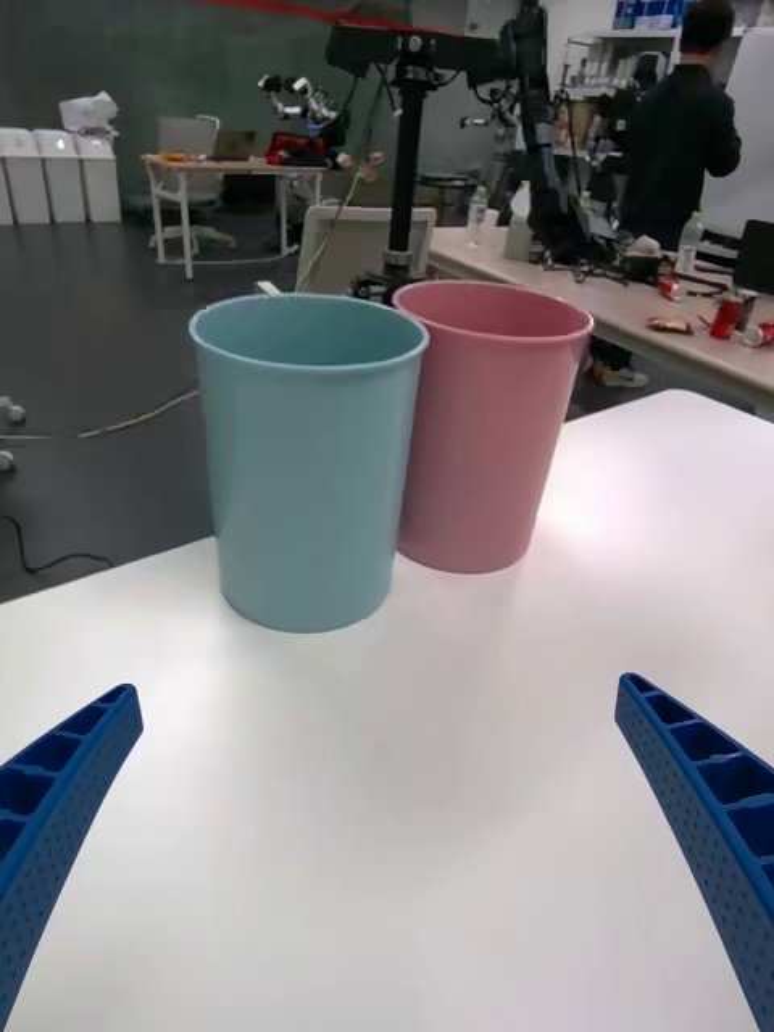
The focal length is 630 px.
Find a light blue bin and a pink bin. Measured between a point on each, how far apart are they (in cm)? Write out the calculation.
Light blue bin: at (310, 431), depth: about 39.6 cm
Pink bin: at (495, 384), depth: about 47.1 cm
Difference across the image: about 13.7 cm
Depth difference = 47.1 - 39.6 = 7.5 cm
Distance = sqrt(difference across the image^2 + depth difference^2) = sqrt(13.7^2 + 7.5^2) = 15.6 cm
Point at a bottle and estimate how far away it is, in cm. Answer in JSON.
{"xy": [689, 245], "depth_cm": 226.2}
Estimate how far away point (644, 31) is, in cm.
545.2
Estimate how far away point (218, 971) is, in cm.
29.7
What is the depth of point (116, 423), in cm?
249.5
